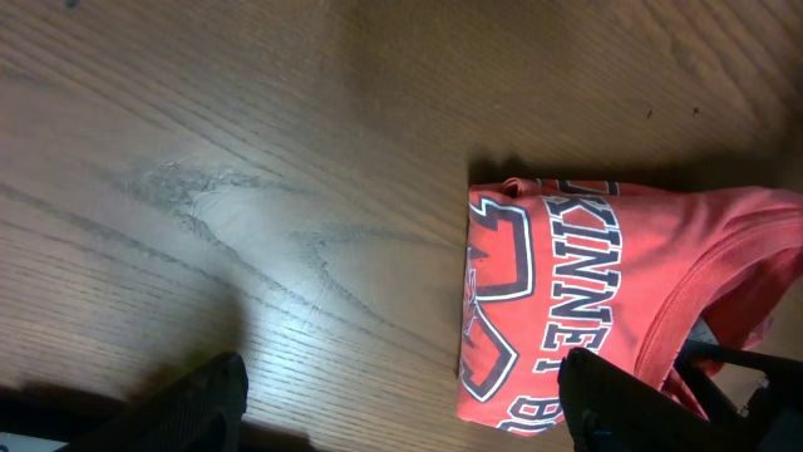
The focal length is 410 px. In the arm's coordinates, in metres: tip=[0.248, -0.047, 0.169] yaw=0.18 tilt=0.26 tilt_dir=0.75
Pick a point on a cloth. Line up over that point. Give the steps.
Cloth: at (606, 259)
Spot straight below the gripper: (343, 192)
Gap right in the image ≈ 0.151 m
Gap up in the image ≈ -0.031 m
Image right, in the arm's axes = (cos(yaw), sin(yaw)) = (cos(0.18), sin(0.18)) = (0.984, 0.179)
Image up, in the arm's axes = (-sin(yaw), cos(yaw)) = (-0.179, 0.984)
Move = gap right × image right + gap up × image up = 0.151 × (0.984, 0.179) + (-0.031) × (-0.179, 0.984) = (0.154, -0.003) m
New position = tip + move = (0.248, -0.047) + (0.154, -0.003) = (0.402, -0.050) m
Distance to move = √(0.154² + (-0.003)²) = 0.154 m
Lined up to begin with (within 0.02 m)? 0.154 ≥ 0.02, so no
